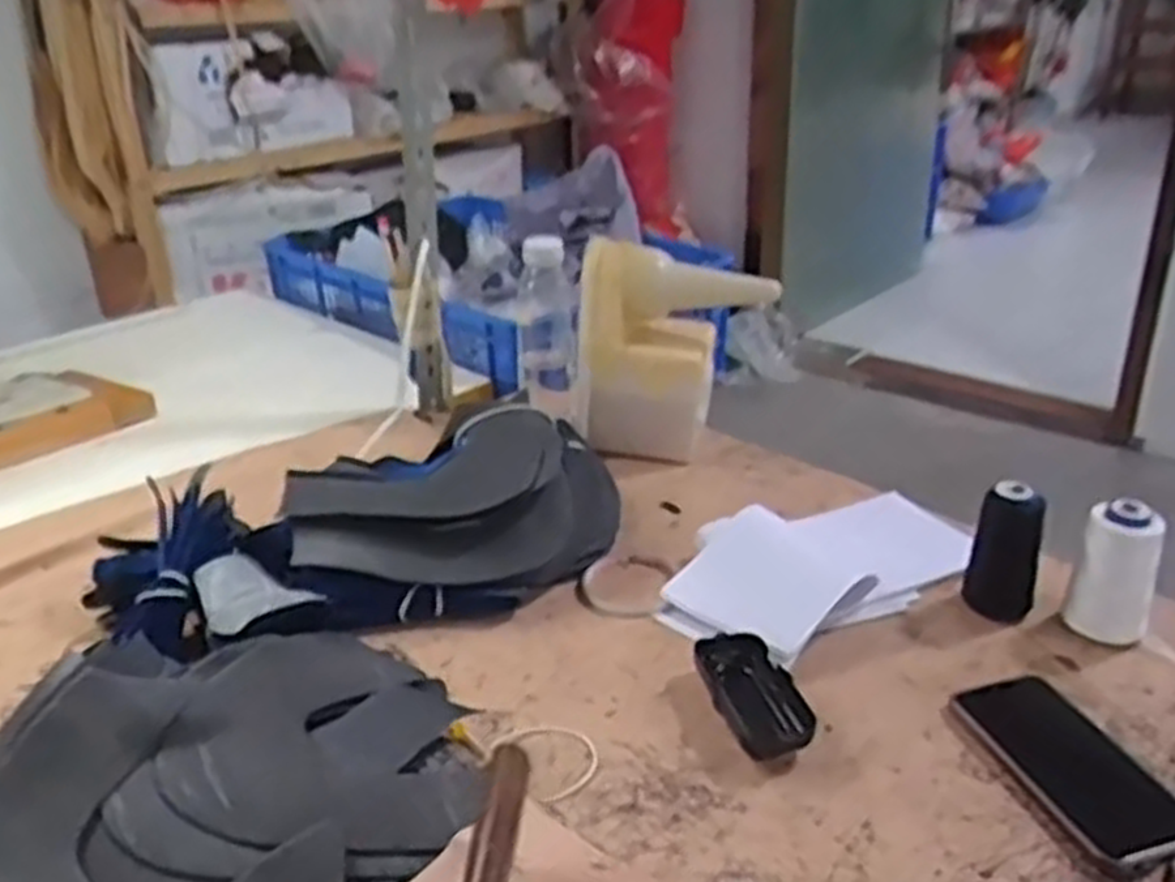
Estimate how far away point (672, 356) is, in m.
0.994
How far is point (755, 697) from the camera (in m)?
0.698
